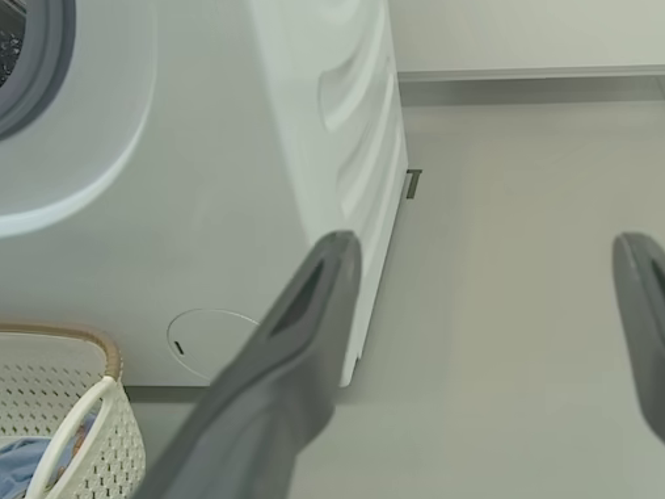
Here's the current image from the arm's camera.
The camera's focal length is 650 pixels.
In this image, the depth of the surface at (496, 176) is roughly 98.3 centimetres.
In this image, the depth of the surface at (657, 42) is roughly 100.4 centimetres.
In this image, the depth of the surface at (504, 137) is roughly 107.6 centimetres.
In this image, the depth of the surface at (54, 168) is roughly 58.2 centimetres.
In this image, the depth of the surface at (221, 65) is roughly 47.2 centimetres.
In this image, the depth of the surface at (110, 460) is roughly 56.7 centimetres.
